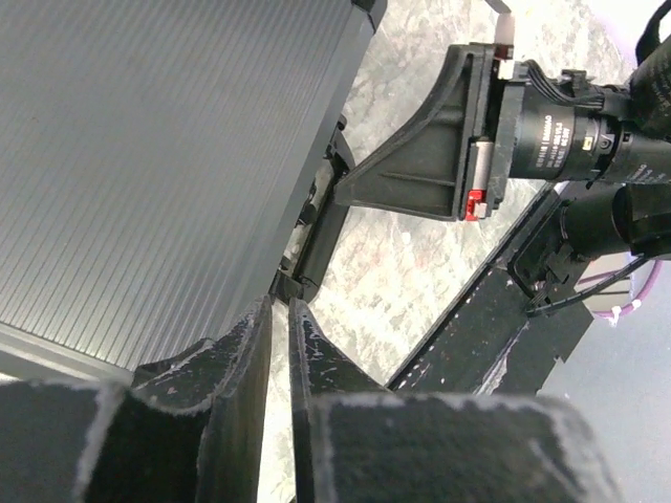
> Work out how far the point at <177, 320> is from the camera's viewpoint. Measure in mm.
223mm.
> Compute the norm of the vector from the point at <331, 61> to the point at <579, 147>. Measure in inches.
6.1in.
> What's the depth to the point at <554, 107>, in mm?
263mm.
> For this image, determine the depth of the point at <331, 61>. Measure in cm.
28.9cm.
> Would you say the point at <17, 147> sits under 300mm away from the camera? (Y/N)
Y.
